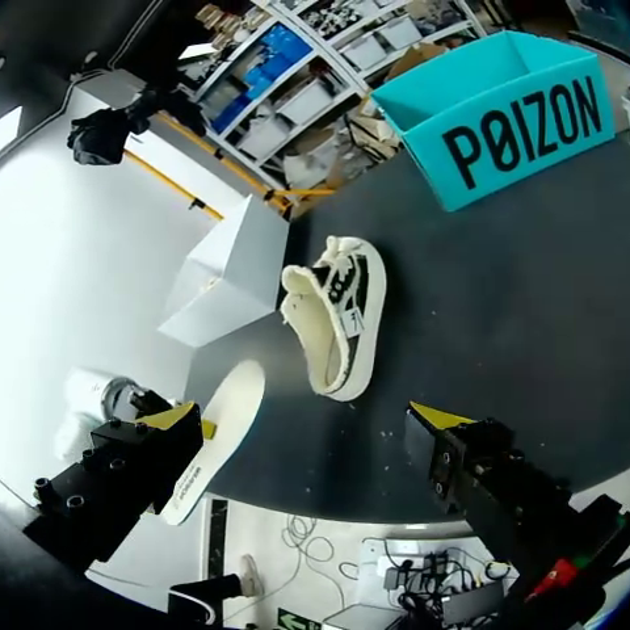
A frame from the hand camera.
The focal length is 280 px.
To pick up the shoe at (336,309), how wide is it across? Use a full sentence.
The width across the shoe at (336,309) works out to 13.8 centimetres.
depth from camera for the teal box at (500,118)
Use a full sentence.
Seen from the camera, the teal box at (500,118) lies at a depth of 22.4 centimetres.
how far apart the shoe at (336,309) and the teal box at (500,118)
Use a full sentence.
The Euclidean distance from the shoe at (336,309) to the teal box at (500,118) measures 34.7 centimetres.
